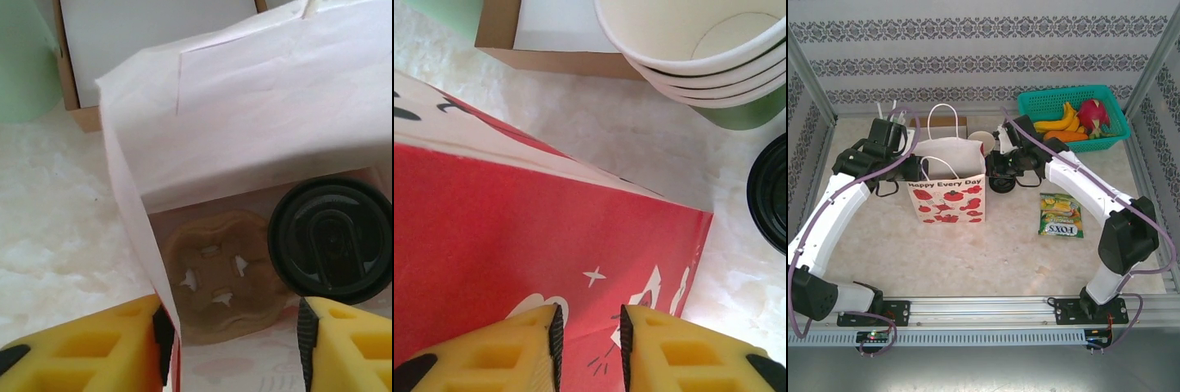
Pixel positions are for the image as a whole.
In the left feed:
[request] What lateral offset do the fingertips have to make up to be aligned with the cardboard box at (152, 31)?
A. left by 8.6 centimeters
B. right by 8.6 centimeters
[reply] A.
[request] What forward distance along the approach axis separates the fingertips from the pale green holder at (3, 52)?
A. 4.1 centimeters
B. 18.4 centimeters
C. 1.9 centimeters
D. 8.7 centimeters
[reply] B.
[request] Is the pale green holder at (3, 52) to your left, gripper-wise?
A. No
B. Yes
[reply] B.
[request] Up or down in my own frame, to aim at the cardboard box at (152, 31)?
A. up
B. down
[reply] A.
